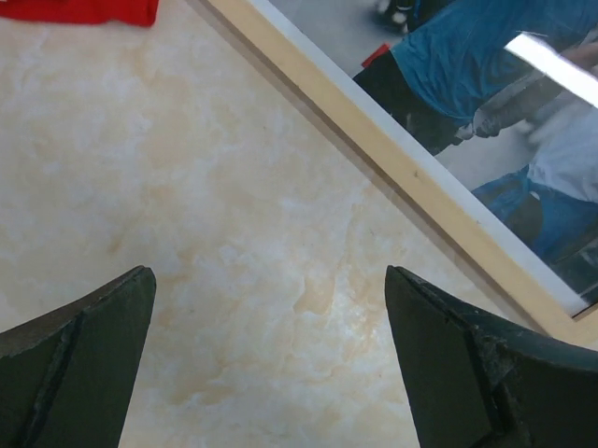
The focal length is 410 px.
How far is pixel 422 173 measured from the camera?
34.3cm

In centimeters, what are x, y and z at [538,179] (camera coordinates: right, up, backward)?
(19.8, 3.7, -34.9)

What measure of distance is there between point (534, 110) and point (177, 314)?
13.50 inches

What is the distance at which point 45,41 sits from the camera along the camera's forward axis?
32.5 cm

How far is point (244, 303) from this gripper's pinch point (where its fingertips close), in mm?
186

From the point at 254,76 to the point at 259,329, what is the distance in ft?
0.690

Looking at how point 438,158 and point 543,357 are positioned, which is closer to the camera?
point 543,357

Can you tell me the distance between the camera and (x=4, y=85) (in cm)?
32.0

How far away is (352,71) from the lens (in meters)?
0.343

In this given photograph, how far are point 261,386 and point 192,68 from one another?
0.269 meters

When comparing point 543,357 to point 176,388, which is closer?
point 543,357

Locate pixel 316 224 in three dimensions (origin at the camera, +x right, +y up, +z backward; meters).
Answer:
(0.013, 0.000, -0.334)

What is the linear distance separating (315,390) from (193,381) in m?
0.098

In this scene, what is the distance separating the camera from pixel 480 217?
34.3 cm

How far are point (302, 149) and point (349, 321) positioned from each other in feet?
0.480

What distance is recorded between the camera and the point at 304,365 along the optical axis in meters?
0.327

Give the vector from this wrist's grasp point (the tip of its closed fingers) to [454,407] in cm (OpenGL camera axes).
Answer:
(4.7, -2.3, 5.3)

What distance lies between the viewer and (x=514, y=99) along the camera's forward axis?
352 mm

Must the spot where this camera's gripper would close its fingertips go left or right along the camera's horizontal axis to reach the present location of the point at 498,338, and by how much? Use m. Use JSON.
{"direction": "right", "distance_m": 0.052}

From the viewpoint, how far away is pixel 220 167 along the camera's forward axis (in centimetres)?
33.1

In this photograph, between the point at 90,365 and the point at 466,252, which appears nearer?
the point at 90,365

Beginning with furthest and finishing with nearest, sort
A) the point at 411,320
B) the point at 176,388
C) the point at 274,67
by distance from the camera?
the point at 274,67 → the point at 176,388 → the point at 411,320

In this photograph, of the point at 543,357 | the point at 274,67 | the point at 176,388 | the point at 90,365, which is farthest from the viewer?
the point at 274,67

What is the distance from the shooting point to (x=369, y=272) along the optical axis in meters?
0.335

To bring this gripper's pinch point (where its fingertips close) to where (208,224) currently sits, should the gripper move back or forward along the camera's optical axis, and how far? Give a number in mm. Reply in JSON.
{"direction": "forward", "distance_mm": 179}

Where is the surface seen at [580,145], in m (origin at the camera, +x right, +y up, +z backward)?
(0.235, 0.066, -0.353)

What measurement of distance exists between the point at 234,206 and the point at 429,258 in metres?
0.165
